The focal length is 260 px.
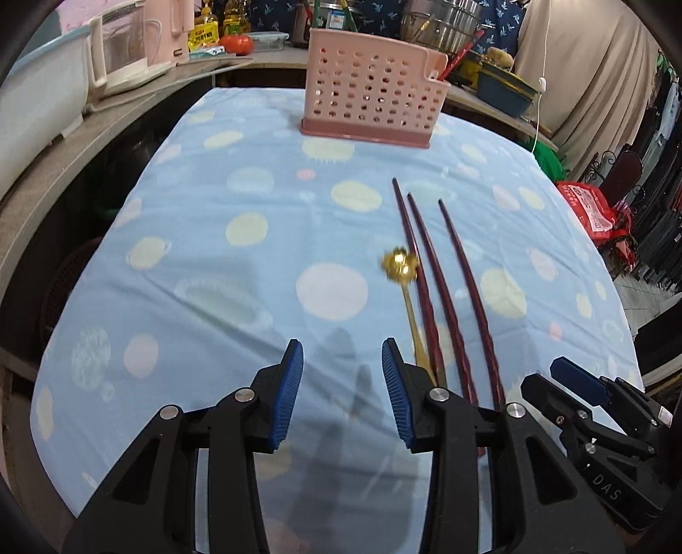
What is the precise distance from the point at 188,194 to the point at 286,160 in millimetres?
111

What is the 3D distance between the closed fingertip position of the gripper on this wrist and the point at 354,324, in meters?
0.037

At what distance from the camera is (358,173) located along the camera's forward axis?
10.33 inches

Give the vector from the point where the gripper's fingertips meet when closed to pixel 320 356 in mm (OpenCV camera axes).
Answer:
(-12, 13, 20)

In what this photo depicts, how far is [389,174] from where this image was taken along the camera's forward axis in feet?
0.886

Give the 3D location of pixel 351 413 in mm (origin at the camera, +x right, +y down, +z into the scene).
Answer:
(5, 77, 134)

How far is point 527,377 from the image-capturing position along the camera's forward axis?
0.402 ft

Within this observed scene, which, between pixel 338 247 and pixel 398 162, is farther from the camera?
pixel 398 162

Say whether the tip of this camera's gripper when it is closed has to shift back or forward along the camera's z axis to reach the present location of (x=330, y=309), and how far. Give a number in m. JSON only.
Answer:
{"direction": "forward", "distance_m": 0.039}

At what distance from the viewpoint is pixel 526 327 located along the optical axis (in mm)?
183

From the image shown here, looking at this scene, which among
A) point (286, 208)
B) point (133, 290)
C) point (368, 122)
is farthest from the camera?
point (368, 122)

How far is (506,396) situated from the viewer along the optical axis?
0.147m

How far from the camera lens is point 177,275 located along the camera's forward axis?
0.543 ft

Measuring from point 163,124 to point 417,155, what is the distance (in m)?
0.563

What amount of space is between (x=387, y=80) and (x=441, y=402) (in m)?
0.328

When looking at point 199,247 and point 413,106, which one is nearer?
point 199,247

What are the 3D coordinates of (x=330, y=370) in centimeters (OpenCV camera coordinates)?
(-0.6, 5.5, 14.7)

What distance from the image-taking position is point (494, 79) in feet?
1.758

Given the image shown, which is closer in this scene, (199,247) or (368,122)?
(199,247)

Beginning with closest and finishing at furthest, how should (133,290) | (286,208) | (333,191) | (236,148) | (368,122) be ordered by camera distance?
(133,290) → (286,208) → (333,191) → (236,148) → (368,122)

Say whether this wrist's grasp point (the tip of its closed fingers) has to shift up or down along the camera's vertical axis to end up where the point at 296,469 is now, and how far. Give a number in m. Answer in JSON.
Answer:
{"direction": "down", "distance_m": 0.068}

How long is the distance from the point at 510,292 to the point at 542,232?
15.2 centimetres

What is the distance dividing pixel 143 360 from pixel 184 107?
60.1cm

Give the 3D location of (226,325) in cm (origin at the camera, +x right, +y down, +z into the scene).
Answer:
(-7.2, 3.1, 15.2)

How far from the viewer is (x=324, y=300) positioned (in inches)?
6.80

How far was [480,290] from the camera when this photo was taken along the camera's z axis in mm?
197

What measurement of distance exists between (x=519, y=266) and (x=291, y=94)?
18.46 inches
